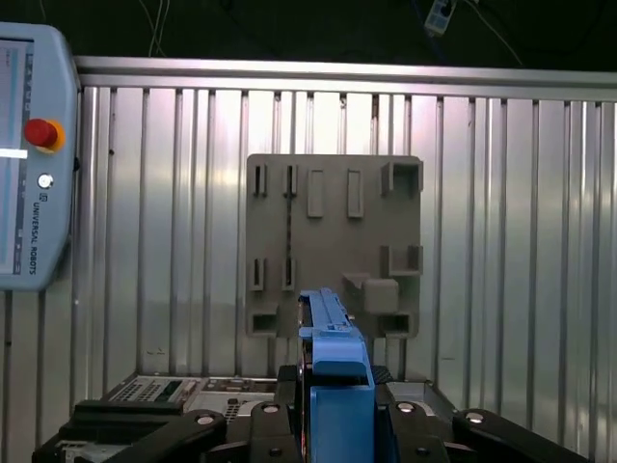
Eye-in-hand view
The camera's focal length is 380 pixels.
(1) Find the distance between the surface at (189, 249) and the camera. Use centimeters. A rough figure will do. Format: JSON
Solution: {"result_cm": 46}
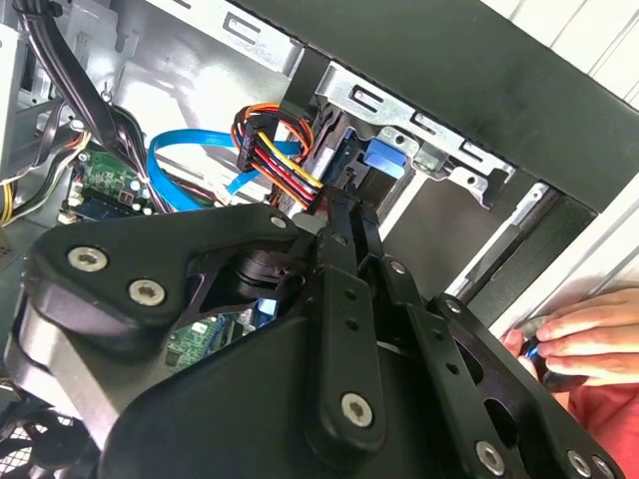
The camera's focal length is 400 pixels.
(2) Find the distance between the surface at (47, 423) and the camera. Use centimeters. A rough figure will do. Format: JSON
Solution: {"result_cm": 35}
